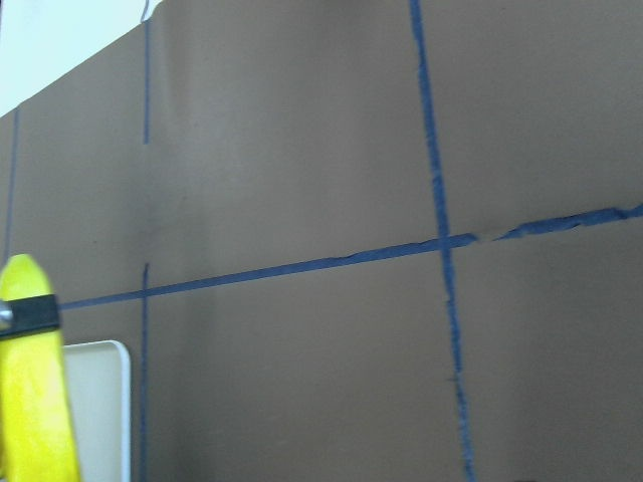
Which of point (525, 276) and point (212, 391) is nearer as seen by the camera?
point (525, 276)

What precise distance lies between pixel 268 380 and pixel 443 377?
0.185 metres

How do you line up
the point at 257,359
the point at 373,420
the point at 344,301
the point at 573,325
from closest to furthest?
the point at 573,325 → the point at 373,420 → the point at 344,301 → the point at 257,359

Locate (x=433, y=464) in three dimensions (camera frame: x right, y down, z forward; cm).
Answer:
(8.9, 18.1, 37.3)

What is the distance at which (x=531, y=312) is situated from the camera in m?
0.347

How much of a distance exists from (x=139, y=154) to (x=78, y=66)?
0.869ft

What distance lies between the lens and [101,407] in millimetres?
623

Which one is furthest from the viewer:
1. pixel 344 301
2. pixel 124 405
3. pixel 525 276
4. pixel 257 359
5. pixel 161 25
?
pixel 161 25

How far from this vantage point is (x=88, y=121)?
73.8 centimetres

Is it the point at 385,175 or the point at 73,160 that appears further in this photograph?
the point at 73,160

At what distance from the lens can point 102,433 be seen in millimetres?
614

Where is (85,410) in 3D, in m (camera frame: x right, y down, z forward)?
(-0.328, 0.237, 0.642)

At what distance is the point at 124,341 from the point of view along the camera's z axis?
61.7 cm

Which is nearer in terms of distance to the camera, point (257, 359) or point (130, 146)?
point (257, 359)

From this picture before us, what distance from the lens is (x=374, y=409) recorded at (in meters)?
0.407

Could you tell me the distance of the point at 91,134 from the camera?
729 mm

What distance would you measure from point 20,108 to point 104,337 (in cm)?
53.5

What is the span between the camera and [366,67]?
456 millimetres

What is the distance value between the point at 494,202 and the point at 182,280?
14.74 inches

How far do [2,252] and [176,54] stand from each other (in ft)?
1.732

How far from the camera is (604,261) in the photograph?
1.066 ft

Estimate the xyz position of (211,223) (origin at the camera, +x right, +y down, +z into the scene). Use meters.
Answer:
(-0.132, -0.019, 0.551)

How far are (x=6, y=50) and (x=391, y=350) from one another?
1.254 meters
